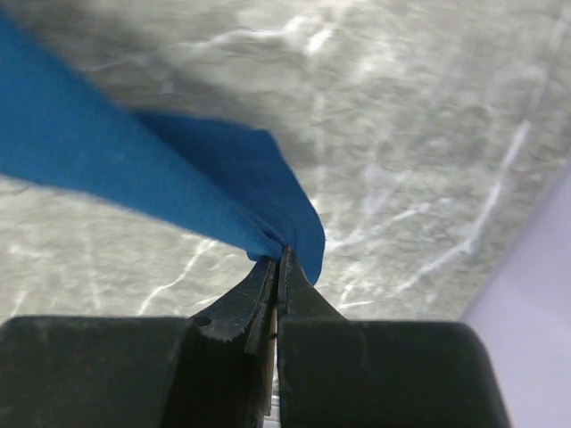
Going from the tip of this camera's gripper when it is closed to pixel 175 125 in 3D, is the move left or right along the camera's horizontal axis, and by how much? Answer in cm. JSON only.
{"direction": "left", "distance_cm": 6.7}

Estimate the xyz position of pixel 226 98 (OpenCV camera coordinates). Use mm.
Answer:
(-40, -68, 210)

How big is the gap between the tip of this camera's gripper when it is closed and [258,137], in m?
0.099

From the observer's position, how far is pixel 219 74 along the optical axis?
0.665 feet

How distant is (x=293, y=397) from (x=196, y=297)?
282mm

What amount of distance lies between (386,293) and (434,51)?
185 millimetres

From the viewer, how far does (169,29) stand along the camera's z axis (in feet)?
0.626

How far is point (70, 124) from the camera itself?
19.9cm

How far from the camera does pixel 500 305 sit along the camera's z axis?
11.33 inches

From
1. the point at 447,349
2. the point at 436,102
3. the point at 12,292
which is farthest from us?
the point at 12,292

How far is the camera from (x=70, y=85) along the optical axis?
0.198m

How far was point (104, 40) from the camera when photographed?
193 millimetres

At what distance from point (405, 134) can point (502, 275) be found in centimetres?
15.3

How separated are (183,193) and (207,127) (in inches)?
1.69

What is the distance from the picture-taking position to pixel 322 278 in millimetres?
283

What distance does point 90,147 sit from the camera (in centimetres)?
20.4

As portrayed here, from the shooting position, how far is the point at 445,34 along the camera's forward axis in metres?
0.192

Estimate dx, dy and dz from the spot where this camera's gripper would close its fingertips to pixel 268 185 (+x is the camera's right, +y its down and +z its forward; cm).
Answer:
(-1.0, -3.6, 8.0)

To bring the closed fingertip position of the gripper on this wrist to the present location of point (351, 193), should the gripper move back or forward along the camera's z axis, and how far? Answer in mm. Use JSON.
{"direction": "forward", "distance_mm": 94}

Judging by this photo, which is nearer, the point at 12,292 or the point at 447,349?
the point at 447,349

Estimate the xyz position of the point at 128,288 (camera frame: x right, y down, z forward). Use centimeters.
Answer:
(-13.6, 6.3, 28.9)

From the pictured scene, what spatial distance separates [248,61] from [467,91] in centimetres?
13.0

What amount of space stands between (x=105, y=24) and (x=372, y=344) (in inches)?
8.79

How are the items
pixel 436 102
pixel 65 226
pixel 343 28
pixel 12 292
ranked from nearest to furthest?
pixel 343 28, pixel 436 102, pixel 65 226, pixel 12 292

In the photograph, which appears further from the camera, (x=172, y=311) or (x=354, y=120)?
(x=172, y=311)

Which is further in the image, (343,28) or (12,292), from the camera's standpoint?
(12,292)

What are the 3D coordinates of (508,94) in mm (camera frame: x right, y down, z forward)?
(130, -71, 209)
